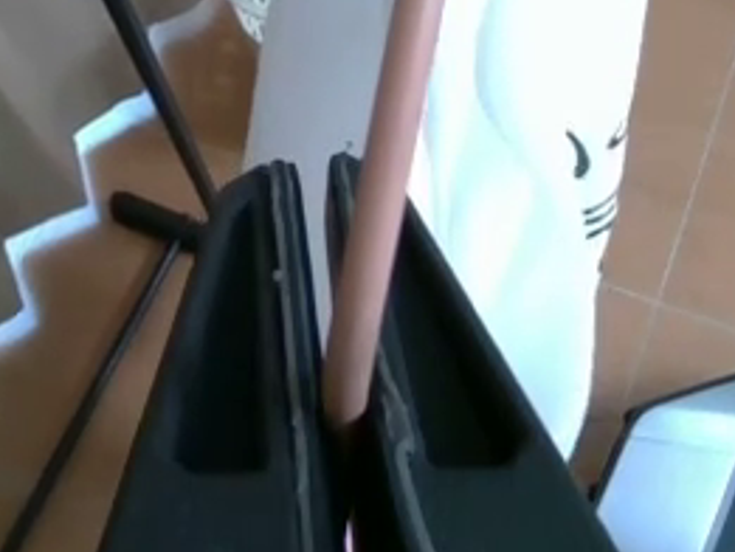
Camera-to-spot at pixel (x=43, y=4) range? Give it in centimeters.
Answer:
110
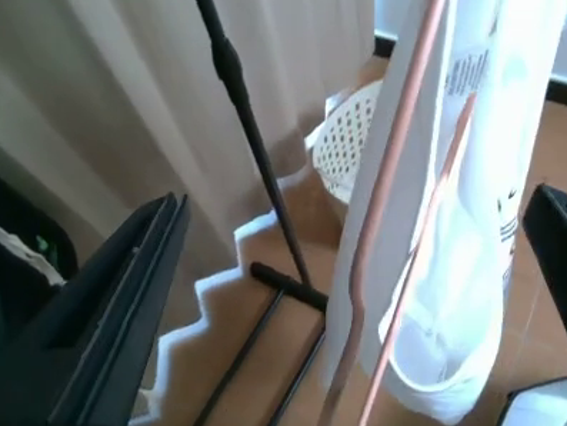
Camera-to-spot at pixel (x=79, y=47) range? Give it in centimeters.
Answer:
71
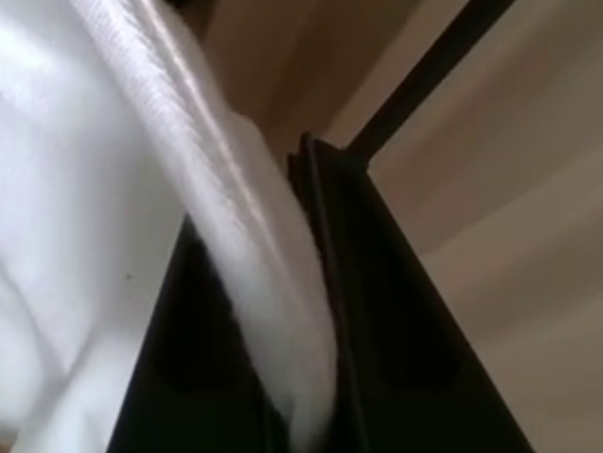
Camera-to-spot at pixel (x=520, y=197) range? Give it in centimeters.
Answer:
86
